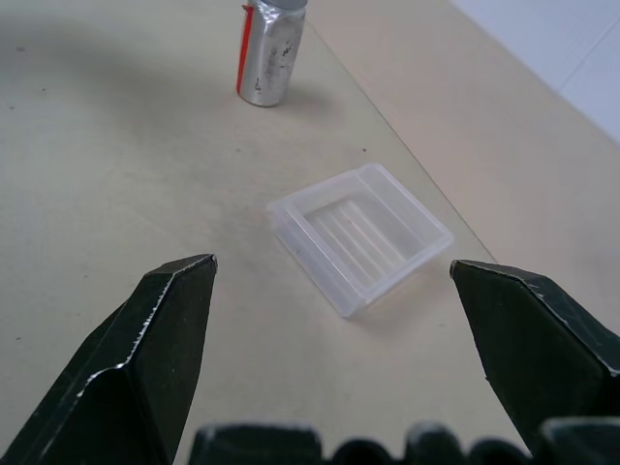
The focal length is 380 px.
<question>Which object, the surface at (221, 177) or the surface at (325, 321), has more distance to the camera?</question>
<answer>The surface at (221, 177)</answer>
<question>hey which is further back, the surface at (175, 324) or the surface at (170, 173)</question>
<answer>The surface at (170, 173)</answer>
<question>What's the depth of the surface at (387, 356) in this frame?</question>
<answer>26.4 centimetres</answer>
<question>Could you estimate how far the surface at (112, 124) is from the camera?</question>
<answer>32.9 centimetres</answer>
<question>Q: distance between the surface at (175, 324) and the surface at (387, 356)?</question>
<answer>21.8 centimetres</answer>
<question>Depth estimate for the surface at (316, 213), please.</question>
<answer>32.0 centimetres</answer>
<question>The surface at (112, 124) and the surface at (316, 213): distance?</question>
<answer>19.2 centimetres</answer>
